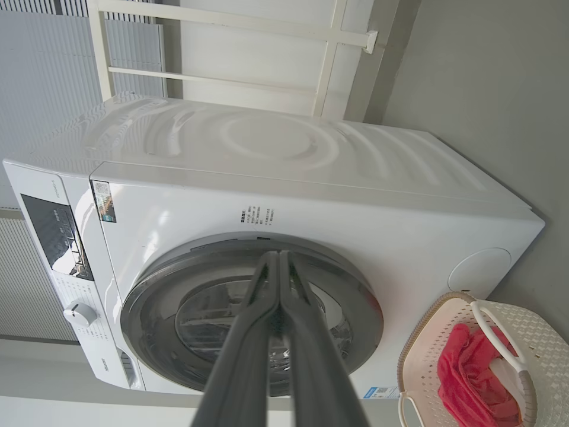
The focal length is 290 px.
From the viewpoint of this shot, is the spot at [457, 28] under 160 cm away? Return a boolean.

True

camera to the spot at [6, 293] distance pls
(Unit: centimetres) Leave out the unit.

167.2

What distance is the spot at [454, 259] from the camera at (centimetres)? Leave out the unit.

47.9

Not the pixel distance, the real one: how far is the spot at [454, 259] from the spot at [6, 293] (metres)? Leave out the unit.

2.396

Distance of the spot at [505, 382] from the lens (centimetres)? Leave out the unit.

44.6

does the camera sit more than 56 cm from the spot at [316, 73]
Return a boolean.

True

